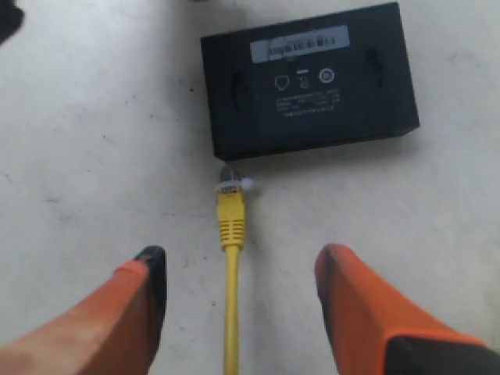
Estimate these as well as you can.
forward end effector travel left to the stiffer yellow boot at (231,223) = 0.040 m.
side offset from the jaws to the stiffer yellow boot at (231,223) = Left 0.006 m.
